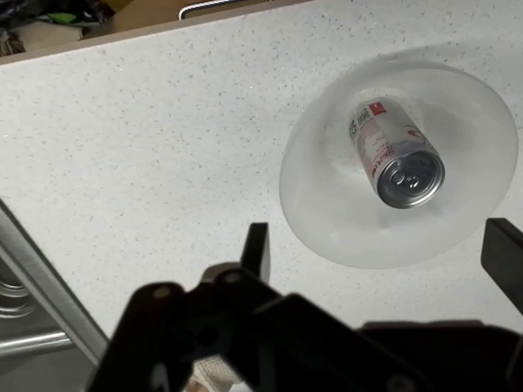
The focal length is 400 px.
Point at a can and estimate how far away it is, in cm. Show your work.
Location: (400, 158)
Edges: (363, 168), (425, 137)
Size in pixels = √((425 − 363)² + (168 − 137)²) = 69 px
True size ≈ 5.3 cm
Depth = focal length × true size ÷ size in pixels = 400 × 5.3 ÷ 69 = 30.7 cm
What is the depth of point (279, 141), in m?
0.40
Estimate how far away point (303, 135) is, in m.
0.31
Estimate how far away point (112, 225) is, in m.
0.44
